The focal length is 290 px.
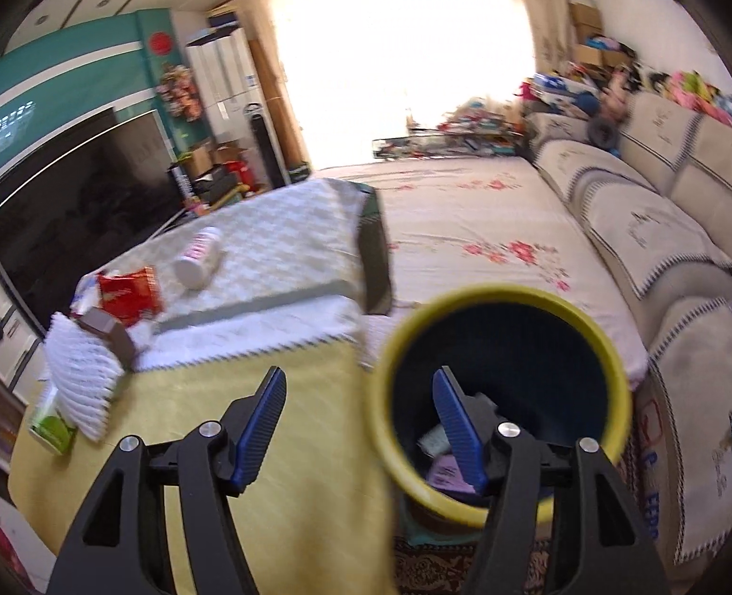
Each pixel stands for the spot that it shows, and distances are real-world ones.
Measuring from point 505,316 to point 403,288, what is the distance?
745 mm

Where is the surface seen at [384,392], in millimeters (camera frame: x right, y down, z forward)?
(15, 78, 231)

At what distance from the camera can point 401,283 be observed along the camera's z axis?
1.052 metres

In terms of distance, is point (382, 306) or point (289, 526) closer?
point (289, 526)

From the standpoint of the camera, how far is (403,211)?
147.3 cm

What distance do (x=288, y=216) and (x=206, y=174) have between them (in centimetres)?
194.2

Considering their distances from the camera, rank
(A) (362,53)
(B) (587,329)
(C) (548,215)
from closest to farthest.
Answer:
(B) (587,329)
(C) (548,215)
(A) (362,53)

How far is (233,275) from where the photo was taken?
32.2 cm

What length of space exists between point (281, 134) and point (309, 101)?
1.427 ft

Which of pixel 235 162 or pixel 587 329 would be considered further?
pixel 235 162

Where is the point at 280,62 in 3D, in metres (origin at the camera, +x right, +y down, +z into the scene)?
(-0.801, -2.249, 2.028)

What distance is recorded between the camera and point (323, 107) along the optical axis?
92.26 inches

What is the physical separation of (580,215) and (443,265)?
2.475ft

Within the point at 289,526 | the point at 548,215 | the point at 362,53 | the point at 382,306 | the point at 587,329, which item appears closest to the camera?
the point at 289,526

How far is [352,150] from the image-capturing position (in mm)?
2573

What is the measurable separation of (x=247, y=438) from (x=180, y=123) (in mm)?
2728

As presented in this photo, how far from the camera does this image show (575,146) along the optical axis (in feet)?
3.894

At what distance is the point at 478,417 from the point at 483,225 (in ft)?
4.384

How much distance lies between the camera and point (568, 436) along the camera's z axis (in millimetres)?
229

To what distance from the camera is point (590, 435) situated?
0.185 meters

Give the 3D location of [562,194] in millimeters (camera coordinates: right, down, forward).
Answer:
(1050, -550, 1228)

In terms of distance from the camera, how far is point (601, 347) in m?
0.204

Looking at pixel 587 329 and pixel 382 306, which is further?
pixel 382 306
